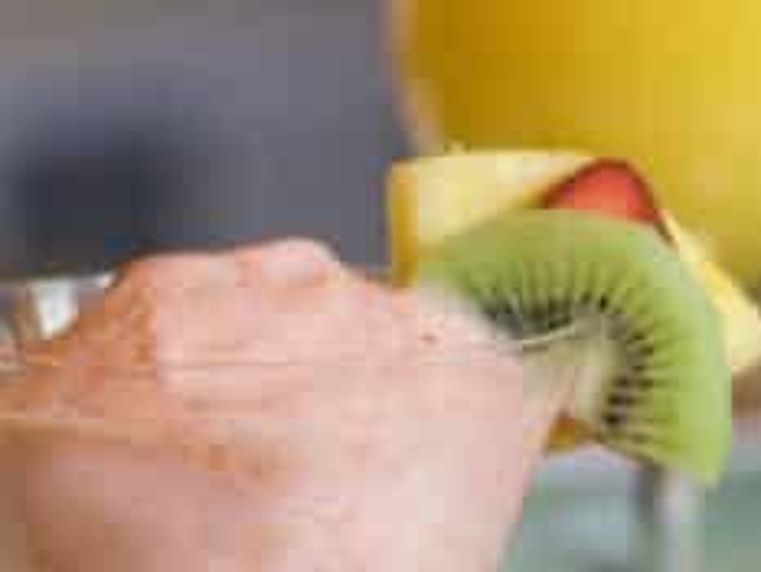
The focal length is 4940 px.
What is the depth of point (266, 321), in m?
0.810
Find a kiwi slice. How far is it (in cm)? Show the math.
Location: (615, 321)
Edges: (485, 223), (729, 433)
Size in pixels = sqrt((729 - 485)**2 + (433 - 223)**2) = 322 px
Real size ~ 5.4 cm
Depth = focal length * real size / size in pixels = 4940 * 5.4 / 322 = 82.8 cm
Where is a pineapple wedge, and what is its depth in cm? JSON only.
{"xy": [527, 184], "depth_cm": 84.1}
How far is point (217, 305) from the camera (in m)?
0.811
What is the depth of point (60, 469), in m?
0.799
